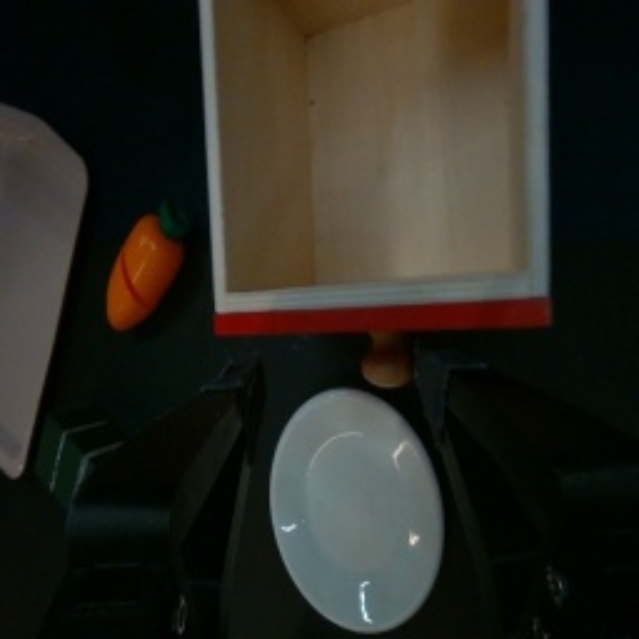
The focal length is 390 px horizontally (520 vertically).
**Depth-wise, which is further back, the orange carrot-shaped toy at x=148, y=268 or the white round plate at x=363, y=502?**
the orange carrot-shaped toy

**Tell me how far into the scene the point at x=515, y=445 sits, measured from the camera. Answer in centimetres. Roughly is fine.**
8 centimetres

**Am I right that the point at x=195, y=151 is closer to the camera than the point at x=440, y=83, or not? (Y/N)**
N

**Is the point at x=325, y=408 further back in the scene than the point at x=525, y=460? (Y/N)**
Y

**Under 50 centimetres from the camera, the point at x=48, y=108? (Y/N)**
Y

**How far into the scene is the point at x=78, y=595, counting from the camera? Answer in centimetres. Roughly is fine.**
7 centimetres

**What distance is there between the orange carrot-shaped toy at x=148, y=268 and the point at x=525, y=460? Answer in centimetres. Roughly is fine.**
22 centimetres

**Could you tell me how far apart the point at x=515, y=445 and the white round plate at x=363, y=502 really are? Answer in centimetres. Roughly is fine.**
13 centimetres

